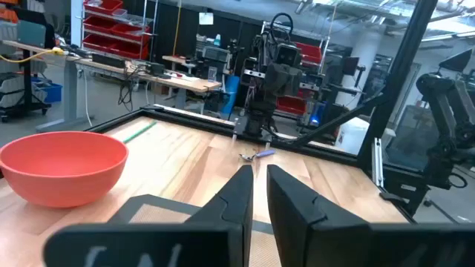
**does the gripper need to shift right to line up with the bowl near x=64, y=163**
No

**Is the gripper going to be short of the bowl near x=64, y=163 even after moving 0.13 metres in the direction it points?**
Yes

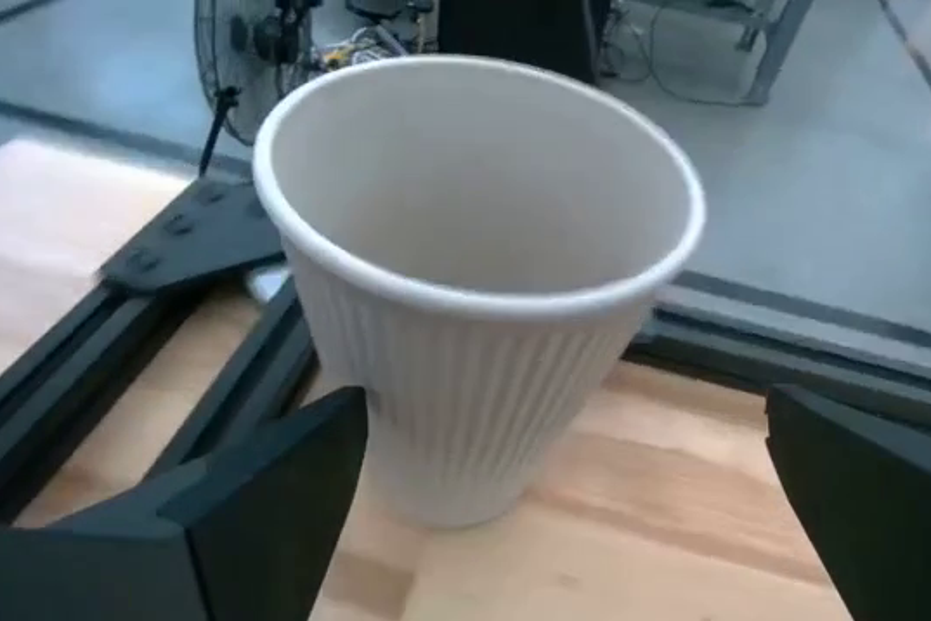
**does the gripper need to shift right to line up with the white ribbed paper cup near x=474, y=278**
No

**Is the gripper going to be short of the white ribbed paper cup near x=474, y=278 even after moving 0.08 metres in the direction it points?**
No

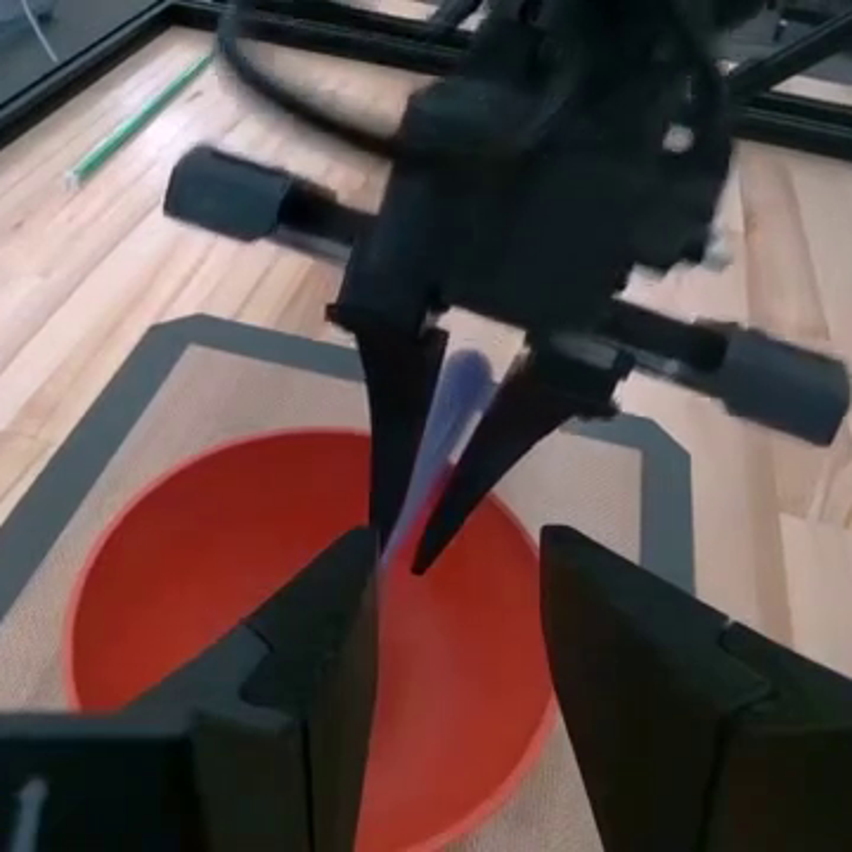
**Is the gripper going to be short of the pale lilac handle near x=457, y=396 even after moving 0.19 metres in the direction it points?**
No

